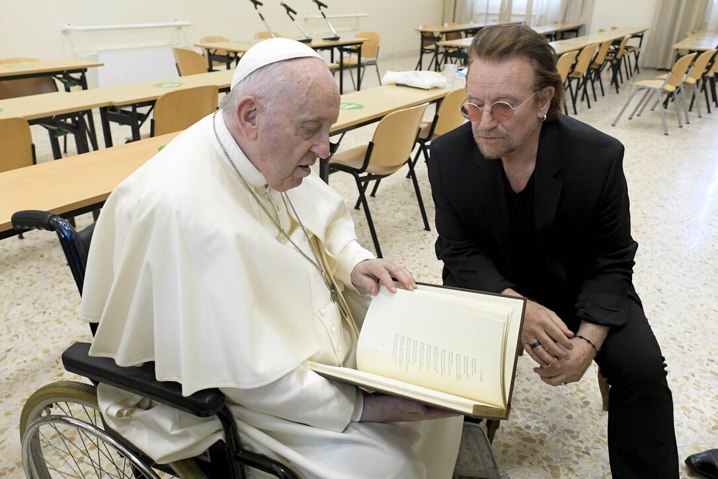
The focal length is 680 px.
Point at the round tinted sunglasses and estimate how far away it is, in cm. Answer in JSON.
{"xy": [493, 109], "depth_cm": 133.2}
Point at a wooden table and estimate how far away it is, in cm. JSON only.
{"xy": [314, 43], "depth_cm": 486.8}
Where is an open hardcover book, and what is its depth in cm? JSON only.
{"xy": [439, 348], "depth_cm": 110.3}
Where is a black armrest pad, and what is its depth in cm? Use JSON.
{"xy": [140, 381], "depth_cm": 102.6}
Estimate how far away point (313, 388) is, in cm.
106.3
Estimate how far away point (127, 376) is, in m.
1.030
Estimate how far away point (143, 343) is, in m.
1.075
